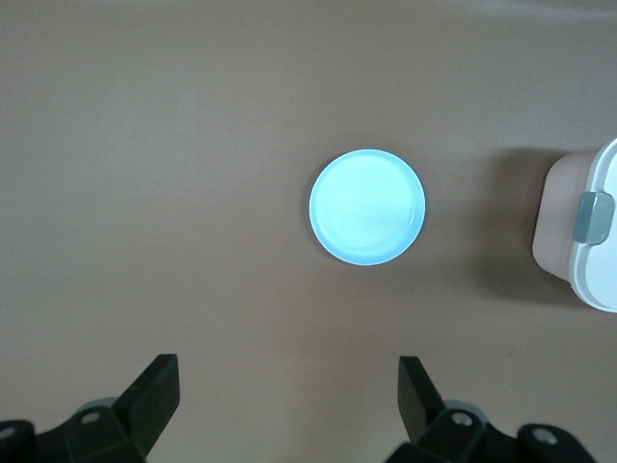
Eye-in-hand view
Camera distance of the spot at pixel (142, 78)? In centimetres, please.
Depth: 58.0 cm.
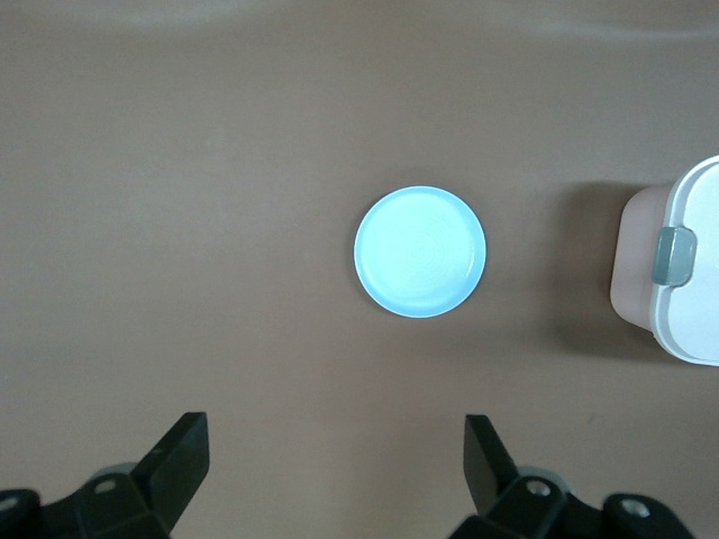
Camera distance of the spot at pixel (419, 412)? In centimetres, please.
Depth: 65.4 cm.
